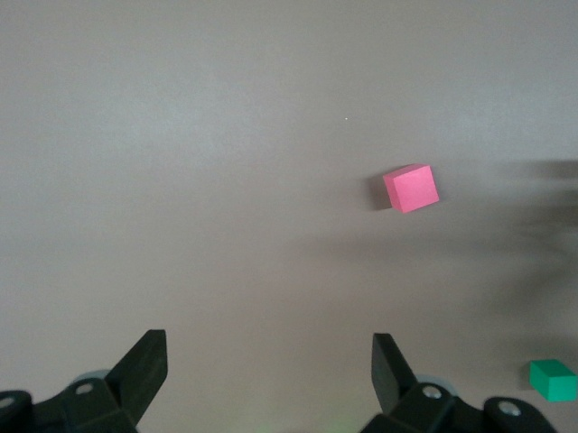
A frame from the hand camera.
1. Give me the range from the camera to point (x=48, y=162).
23.3 in, roughly.
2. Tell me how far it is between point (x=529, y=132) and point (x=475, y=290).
About 11.4 in, straight-line.
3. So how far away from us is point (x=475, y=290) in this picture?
I'd estimate 25.0 in.
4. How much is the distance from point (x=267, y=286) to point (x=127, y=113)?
Approximately 15.0 in.
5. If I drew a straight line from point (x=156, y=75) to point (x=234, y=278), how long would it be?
Close to 14.4 in.
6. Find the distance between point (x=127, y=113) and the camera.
I'd say 22.7 in.
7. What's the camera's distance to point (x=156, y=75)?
It's 22.3 in away.
